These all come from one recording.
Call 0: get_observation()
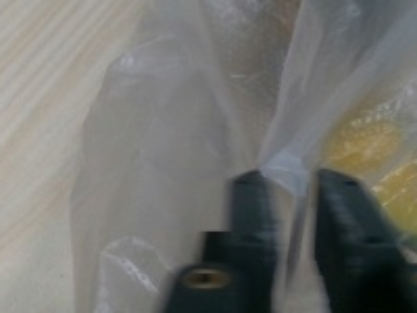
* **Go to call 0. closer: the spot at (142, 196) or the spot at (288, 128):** The spot at (288, 128).
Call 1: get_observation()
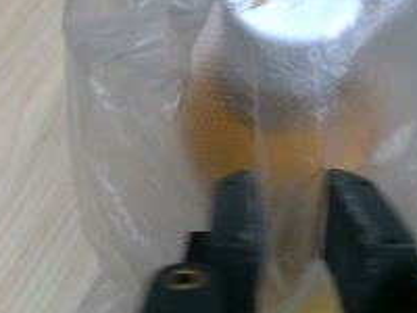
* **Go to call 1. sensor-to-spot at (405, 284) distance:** 0.072 m.
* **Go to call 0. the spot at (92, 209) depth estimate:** 0.177 m.
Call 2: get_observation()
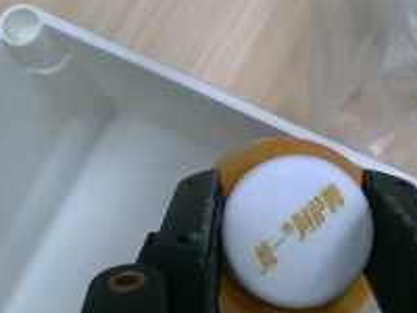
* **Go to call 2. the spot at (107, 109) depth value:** 0.269 m.
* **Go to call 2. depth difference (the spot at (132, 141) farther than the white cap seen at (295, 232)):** 0.179 m.
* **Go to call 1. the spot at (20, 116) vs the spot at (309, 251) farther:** The spot at (20, 116).
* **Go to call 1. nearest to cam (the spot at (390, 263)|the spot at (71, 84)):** The spot at (390, 263).
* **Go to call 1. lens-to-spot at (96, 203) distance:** 0.250 m.
